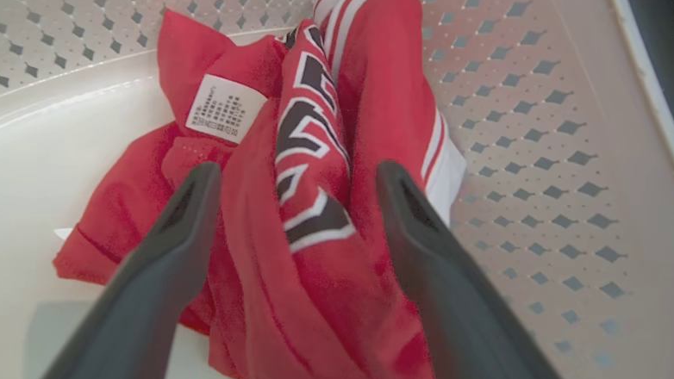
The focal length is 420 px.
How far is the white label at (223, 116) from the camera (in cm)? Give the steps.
True size: about 2.5 cm
Edges: (217, 137), (235, 82)
Size in pixels = sqrt((235 - 217)^2 + (137 - 82)^2) = 58 px
Depth = focal length * true size / size in pixels = 420 * 2.5 / 58 = 18.1 cm
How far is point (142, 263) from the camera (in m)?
0.07
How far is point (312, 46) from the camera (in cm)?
15.9
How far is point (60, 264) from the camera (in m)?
0.19
